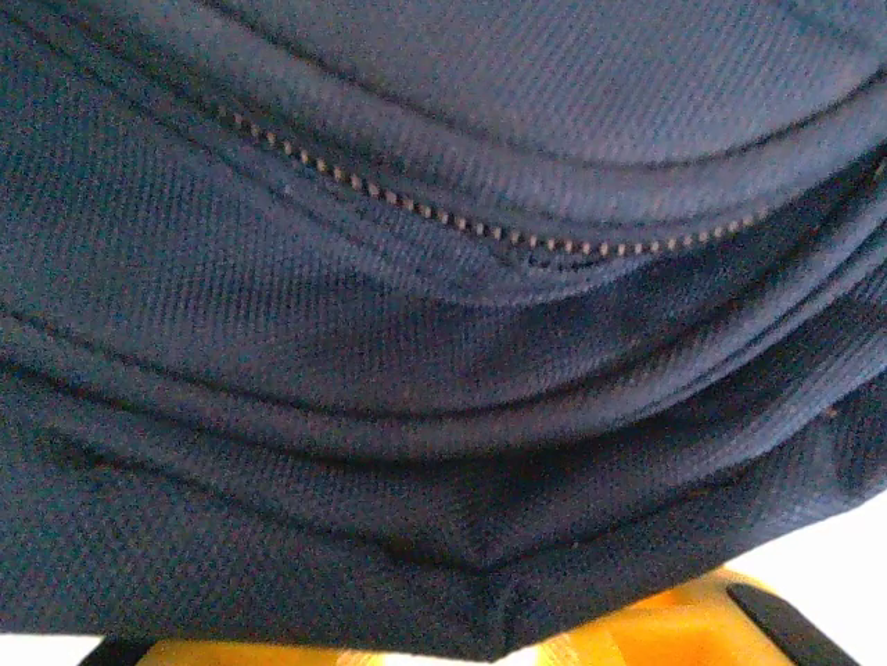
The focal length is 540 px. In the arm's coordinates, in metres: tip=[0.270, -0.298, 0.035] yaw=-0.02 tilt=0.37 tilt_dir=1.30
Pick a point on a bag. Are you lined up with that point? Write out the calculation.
Bag: pixel (435, 326)
Going straight down, the gripper lands at: (458, 531)
Offset right in the picture ≈ -0.005 m
Offset up in the picture ≈ 0.037 m
Picture right, in the arm's axes = (cos(yaw), sin(yaw)) = (cos(-0.02), sin(-0.02)) = (1.000, -0.020)
Picture up, in the arm's axes = (-sin(yaw), cos(yaw)) = (0.020, 1.000)
Move = offset right × picture right + offset up × picture up = -0.005 × (1.000, -0.020) + 0.037 × (0.020, 1.000) = (-0.004, 0.037) m
New position = tip + move = (0.270, -0.298) + (-0.004, 0.037) = (0.266, -0.261) m
Distance to move = √((-0.004)² + 0.037²) = 0.037 m
Lined up (within 0.02 m)? 0.037 ≥ 0.02, so no
